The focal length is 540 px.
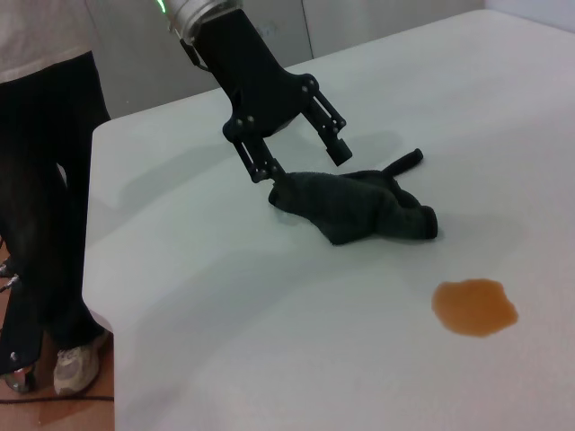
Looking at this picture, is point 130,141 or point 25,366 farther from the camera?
point 25,366

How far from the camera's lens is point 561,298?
1.072ft

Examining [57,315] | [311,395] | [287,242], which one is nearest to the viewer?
[311,395]

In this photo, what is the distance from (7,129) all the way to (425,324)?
1149 mm

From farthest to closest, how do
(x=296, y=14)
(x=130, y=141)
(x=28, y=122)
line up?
(x=296, y=14) > (x=28, y=122) > (x=130, y=141)

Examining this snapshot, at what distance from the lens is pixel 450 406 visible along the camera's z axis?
28.1 centimetres

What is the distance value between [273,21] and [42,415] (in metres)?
1.494

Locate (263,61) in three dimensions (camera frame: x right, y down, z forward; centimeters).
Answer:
(-2.1, -11.1, 38.6)

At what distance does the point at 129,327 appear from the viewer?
1.241ft

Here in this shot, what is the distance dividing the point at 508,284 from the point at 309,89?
0.624ft

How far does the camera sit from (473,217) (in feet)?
1.331

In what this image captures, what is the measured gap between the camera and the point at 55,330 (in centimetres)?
141.7

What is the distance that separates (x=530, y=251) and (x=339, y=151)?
0.159 metres

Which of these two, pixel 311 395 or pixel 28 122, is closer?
pixel 311 395

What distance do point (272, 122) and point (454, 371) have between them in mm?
204

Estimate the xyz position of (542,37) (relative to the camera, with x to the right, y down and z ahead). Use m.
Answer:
(0.304, -0.221, 0.673)

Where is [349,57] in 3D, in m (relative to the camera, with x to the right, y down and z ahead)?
(0.076, -0.220, 0.748)

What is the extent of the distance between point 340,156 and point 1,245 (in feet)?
6.235

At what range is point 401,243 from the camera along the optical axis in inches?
15.60

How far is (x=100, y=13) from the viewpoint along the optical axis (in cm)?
179.7

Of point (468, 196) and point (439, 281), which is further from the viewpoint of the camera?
point (468, 196)

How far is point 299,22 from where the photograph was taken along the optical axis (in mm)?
2062

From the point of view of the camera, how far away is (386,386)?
297mm
